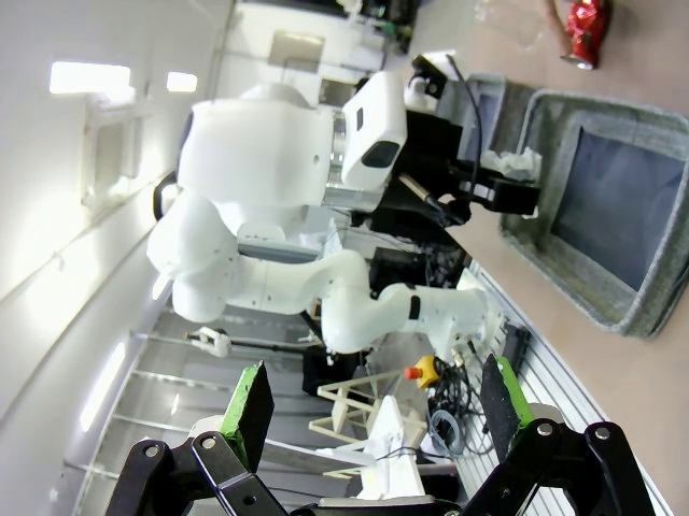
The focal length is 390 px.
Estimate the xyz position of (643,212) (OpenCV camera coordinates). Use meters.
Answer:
(0.339, -0.063, 0.349)

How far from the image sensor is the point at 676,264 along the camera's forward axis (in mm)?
270

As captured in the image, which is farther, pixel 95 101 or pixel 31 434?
pixel 95 101

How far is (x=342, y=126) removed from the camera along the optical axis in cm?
29.3

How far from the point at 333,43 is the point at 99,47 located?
3972mm

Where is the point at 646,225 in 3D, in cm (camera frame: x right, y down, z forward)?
(33.7, -4.8, 34.3)

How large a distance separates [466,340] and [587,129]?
1.920 ft

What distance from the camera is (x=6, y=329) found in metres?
1.481

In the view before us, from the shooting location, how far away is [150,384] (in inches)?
132.47

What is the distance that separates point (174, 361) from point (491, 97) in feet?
12.758

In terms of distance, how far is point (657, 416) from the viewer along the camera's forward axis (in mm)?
291

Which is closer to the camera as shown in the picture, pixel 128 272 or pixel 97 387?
pixel 97 387

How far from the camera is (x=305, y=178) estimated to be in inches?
11.78

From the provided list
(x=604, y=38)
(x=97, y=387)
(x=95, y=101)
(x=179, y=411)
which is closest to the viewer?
(x=604, y=38)

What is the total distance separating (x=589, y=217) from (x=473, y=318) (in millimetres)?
497

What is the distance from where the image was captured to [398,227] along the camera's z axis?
6.710 ft

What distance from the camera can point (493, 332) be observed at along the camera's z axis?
2.825 feet

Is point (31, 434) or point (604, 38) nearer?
point (604, 38)

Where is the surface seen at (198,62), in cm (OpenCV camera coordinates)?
(-177.6, -254.2, 420.5)

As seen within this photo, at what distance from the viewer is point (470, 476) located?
2.740 feet

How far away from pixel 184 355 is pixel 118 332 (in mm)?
847

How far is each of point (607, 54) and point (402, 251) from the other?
2.763m

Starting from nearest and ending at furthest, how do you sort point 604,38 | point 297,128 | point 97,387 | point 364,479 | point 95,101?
1. point 297,128
2. point 604,38
3. point 364,479
4. point 95,101
5. point 97,387
